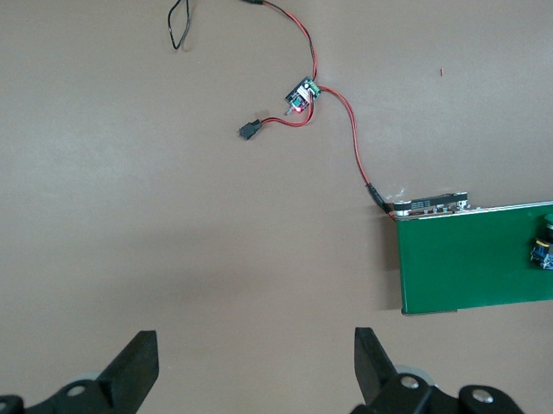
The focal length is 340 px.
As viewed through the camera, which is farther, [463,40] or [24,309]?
[24,309]

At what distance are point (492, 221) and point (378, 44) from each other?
32.6cm

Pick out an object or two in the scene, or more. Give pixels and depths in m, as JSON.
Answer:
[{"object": "long dark-green conveyor belt", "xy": [475, 257], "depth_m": 0.500}]

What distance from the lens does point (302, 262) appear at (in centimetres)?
58.5

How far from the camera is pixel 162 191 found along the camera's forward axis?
579mm

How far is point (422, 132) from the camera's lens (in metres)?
0.55

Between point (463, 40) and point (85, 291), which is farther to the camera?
point (85, 291)

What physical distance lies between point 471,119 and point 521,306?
337 mm

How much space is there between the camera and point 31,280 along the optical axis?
0.61 meters

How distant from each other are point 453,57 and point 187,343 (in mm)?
669

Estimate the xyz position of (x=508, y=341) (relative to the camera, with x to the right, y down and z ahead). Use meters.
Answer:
(0.406, 0.231, 0.587)

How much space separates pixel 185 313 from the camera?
60.6 centimetres

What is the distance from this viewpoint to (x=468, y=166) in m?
0.55

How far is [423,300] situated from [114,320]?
54.0 cm

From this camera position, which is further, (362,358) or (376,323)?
(376,323)

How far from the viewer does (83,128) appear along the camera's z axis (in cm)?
56.9

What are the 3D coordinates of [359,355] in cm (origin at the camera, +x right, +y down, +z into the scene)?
(3.4, 6.1, 14.0)

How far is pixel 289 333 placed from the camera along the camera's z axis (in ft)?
1.98
